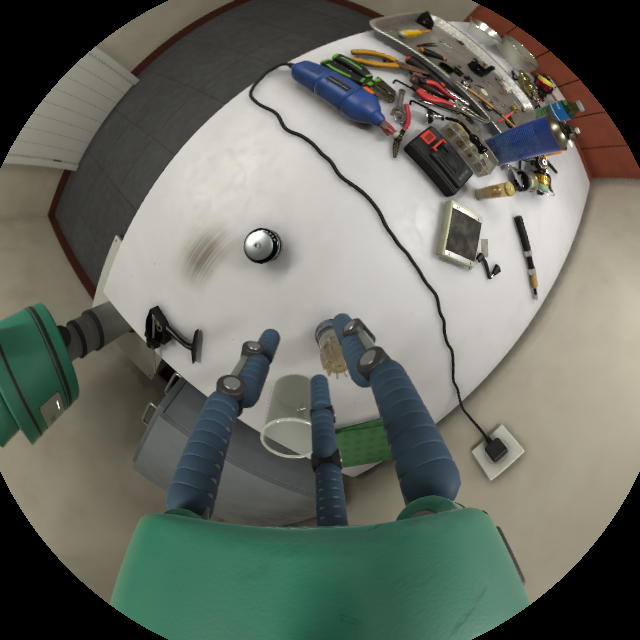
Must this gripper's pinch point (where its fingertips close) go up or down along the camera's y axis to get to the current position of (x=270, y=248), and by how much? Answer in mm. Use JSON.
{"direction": "up", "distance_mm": 109}

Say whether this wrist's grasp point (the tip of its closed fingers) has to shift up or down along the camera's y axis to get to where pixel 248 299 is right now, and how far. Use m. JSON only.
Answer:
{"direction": "up", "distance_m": 0.058}

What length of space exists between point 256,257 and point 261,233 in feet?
0.093

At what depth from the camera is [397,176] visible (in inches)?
9.80

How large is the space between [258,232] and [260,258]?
0.031 metres

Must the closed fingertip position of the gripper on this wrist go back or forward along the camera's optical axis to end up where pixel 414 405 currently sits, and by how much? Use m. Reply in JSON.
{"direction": "back", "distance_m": 0.107}

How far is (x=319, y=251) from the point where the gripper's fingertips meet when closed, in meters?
0.169

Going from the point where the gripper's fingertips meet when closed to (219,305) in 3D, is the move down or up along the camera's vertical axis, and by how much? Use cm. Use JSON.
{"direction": "up", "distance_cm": 5.0}

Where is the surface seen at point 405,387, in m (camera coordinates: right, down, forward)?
(0.029, 0.023, 0.067)

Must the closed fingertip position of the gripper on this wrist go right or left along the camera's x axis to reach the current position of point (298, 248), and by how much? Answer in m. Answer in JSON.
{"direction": "left", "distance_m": 0.022}

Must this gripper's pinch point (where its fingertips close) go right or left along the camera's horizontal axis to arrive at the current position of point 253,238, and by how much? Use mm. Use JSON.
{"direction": "left", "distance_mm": 69}

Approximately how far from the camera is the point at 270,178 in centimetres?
24.4

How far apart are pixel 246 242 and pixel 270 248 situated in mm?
30

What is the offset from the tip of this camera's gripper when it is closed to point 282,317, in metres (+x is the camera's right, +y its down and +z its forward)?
(-0.048, -0.031, 0.145)

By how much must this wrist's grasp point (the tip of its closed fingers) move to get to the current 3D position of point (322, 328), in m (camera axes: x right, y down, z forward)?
(0.011, -0.016, 0.132)

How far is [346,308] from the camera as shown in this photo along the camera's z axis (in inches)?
12.23

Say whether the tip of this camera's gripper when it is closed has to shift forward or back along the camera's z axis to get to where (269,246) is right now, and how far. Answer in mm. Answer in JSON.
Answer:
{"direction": "forward", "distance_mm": 63}

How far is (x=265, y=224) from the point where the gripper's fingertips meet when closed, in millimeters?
199

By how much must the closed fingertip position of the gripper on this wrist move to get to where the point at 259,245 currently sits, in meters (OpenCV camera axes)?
(-0.059, -0.110, 0.054)

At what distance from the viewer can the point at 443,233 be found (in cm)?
26.7
